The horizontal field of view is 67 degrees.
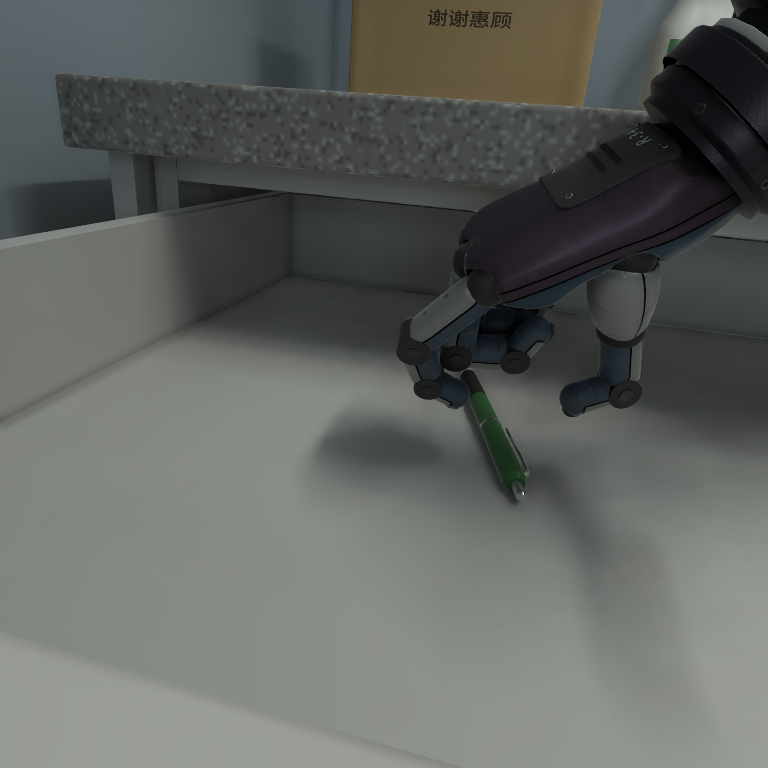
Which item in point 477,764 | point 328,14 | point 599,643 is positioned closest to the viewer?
point 477,764

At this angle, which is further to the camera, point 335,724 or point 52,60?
point 52,60

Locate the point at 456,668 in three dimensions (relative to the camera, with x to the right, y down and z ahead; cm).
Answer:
(2.0, 7.8, 16.0)

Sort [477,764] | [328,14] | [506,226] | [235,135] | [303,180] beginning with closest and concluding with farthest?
[477,764] < [506,226] < [235,135] < [303,180] < [328,14]

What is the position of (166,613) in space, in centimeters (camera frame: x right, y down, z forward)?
(-6.3, 6.7, 17.0)

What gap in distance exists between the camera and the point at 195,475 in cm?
23.7

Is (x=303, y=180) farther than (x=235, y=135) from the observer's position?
Yes

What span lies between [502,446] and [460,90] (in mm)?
473

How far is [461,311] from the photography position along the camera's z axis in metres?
0.206

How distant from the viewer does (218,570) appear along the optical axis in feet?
0.616

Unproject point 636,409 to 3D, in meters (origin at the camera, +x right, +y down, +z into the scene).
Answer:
(0.142, 0.014, 0.329)

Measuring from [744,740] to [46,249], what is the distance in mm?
316

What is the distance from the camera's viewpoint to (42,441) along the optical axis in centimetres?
25.2

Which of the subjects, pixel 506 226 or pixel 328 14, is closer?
pixel 506 226

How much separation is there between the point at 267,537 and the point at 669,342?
36.8 cm

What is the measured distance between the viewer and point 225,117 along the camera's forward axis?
32.2cm

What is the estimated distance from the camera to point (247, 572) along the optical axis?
18.8cm

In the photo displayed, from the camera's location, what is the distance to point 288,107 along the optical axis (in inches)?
12.27

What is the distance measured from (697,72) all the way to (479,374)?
8.26 inches

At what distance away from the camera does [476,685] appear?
15.5cm

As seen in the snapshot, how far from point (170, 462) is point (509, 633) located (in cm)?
15.1

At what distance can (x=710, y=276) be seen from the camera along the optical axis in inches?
18.47

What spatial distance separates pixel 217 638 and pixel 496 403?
0.662 ft
